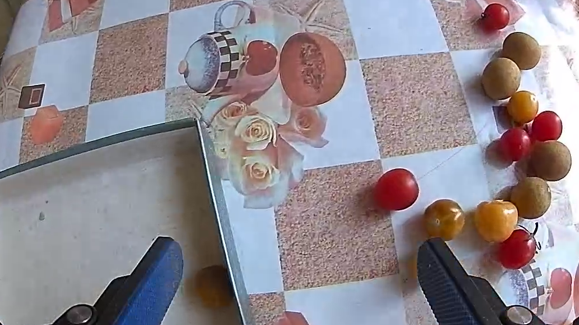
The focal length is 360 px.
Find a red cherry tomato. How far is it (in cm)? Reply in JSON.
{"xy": [397, 187], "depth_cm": 18.0}
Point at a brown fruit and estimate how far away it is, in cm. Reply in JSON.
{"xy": [501, 77], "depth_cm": 19.3}
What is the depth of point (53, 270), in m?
0.183
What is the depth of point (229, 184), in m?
0.203
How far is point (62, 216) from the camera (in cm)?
19.4
